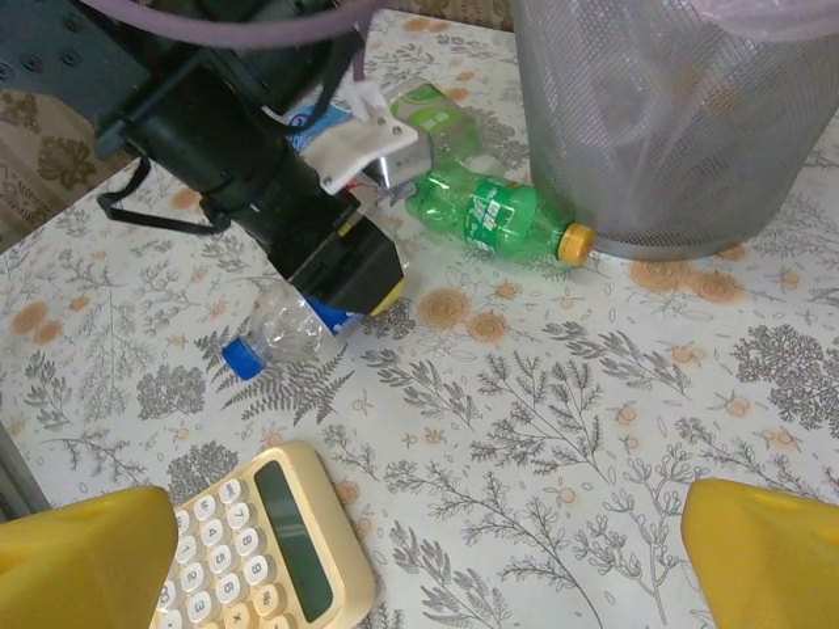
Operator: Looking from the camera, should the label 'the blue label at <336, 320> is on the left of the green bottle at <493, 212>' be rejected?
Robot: no
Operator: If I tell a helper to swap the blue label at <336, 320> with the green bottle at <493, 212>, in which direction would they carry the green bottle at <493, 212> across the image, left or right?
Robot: left
